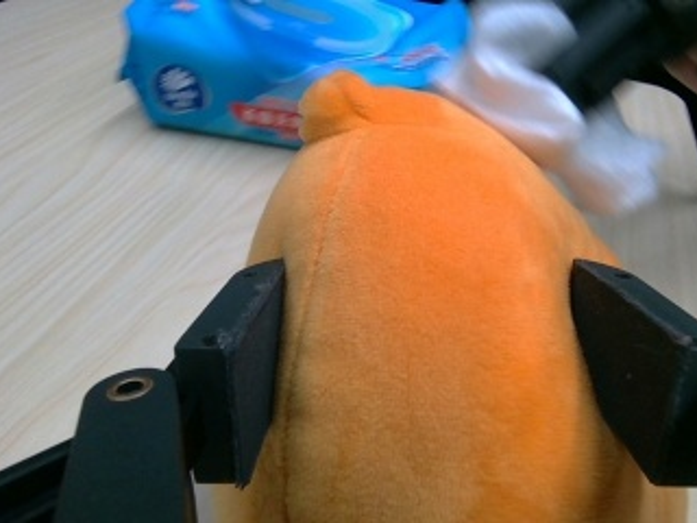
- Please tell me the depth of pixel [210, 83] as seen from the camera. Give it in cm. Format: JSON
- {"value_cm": 27.1}
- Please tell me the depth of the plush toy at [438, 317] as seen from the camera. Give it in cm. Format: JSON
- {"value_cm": 8.5}
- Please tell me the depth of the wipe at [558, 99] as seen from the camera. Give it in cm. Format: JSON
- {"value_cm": 11.6}
